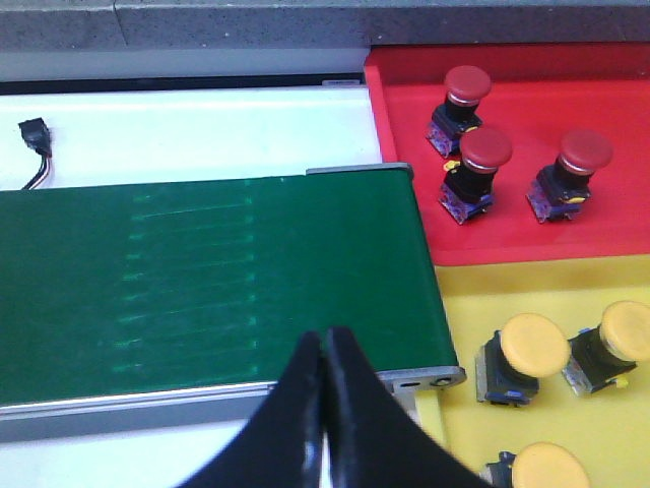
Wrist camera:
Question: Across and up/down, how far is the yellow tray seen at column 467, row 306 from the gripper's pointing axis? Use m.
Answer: 0.106 m to the right; 0.116 m down

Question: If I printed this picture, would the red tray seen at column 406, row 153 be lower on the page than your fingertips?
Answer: no

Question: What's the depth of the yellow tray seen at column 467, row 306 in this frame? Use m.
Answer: 0.381 m

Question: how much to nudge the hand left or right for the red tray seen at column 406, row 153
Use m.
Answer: 0.074 m to the right

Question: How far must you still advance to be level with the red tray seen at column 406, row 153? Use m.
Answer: 0.368 m

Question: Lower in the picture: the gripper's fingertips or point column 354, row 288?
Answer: the gripper's fingertips

